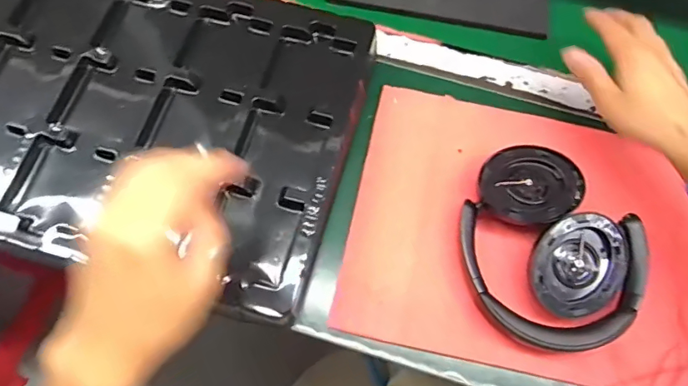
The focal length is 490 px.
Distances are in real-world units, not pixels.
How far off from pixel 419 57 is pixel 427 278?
24.8 cm

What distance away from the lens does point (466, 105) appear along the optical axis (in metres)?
0.511

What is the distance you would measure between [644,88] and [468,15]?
0.755 ft

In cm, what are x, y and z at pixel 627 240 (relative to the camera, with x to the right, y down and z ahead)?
(24.4, 4.1, 42.4)

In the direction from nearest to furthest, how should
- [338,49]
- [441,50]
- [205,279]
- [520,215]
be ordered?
1. [205,279]
2. [520,215]
3. [338,49]
4. [441,50]

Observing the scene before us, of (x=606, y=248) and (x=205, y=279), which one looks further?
(x=606, y=248)

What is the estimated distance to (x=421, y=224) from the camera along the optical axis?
0.466m

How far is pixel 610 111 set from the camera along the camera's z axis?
0.440 m

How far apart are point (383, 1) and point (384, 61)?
8.7cm

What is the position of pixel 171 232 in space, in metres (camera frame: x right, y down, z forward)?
(-0.099, 0.023, 0.283)

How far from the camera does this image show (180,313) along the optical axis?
0.291m

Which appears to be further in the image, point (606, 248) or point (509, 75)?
point (509, 75)

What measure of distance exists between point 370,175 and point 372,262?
0.088 m

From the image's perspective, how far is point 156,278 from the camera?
27.5cm

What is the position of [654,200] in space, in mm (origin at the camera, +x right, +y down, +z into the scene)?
(301, 8, 478)

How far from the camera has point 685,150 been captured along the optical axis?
400mm

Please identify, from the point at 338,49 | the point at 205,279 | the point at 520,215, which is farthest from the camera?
the point at 338,49

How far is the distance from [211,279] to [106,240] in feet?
0.215

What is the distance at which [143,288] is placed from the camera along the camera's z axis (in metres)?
0.277

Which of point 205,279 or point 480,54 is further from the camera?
point 480,54

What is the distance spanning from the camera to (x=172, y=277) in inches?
11.15

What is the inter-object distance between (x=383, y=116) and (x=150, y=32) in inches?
12.72

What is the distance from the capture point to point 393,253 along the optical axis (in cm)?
45.1
